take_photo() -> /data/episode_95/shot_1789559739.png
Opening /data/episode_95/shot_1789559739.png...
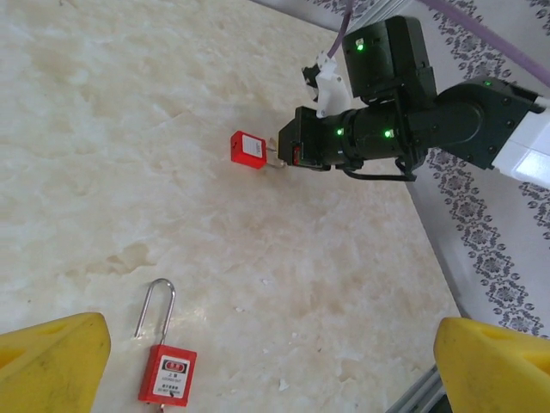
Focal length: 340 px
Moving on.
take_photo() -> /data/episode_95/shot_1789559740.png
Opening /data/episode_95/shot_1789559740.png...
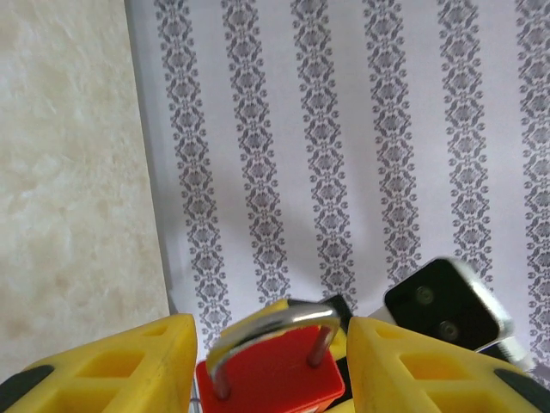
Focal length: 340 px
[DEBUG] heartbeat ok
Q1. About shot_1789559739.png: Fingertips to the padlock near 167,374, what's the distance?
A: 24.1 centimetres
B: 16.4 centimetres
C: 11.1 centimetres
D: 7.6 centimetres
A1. A

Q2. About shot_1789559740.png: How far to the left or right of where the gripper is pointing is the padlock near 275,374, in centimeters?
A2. right by 0.1 centimetres

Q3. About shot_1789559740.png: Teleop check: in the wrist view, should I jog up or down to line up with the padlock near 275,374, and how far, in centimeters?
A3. down by 1.0 centimetres

